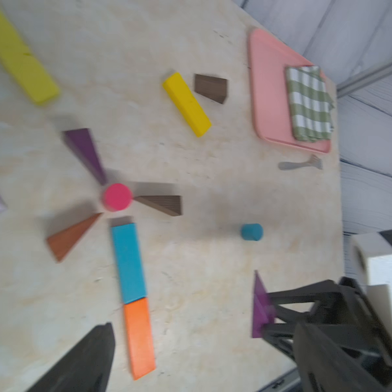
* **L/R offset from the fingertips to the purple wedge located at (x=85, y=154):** Left: 12.2 cm
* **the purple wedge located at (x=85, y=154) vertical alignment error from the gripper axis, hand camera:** Up: 2.9 cm
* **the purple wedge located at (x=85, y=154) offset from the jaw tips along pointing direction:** 17.4 cm
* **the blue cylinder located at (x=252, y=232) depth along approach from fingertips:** 25.7 cm
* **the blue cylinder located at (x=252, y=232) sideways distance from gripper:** Right: 9.3 cm
